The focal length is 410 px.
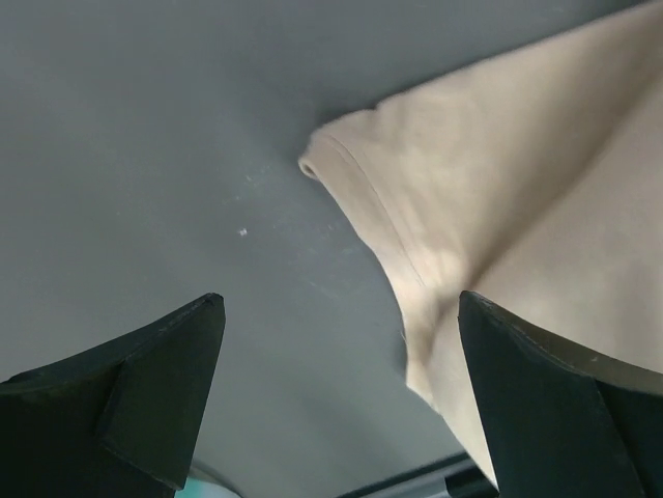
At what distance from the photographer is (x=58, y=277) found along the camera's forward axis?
0.231 meters

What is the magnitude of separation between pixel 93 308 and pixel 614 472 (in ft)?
0.854

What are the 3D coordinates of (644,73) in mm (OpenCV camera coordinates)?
(123, -71, 160)

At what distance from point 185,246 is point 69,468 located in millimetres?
156

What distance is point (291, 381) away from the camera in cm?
26.4

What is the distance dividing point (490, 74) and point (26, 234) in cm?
24.6

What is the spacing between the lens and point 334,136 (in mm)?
171

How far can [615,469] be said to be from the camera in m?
0.065

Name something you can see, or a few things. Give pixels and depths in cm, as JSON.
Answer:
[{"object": "grey table", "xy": [155, 156], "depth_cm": 19.0}, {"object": "tan t-shirt", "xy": [517, 156], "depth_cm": 18.0}]

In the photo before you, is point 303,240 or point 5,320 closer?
point 303,240

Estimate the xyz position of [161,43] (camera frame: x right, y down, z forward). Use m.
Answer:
(-0.072, -0.085, 0.165)

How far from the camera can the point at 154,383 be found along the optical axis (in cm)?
9.6

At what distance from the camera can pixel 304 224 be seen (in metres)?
0.204

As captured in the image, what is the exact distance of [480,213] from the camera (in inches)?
7.61

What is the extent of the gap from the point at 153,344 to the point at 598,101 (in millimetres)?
188

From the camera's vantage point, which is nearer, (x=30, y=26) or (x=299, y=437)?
(x=30, y=26)

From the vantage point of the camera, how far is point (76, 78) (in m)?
0.174

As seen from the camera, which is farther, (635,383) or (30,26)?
(30,26)
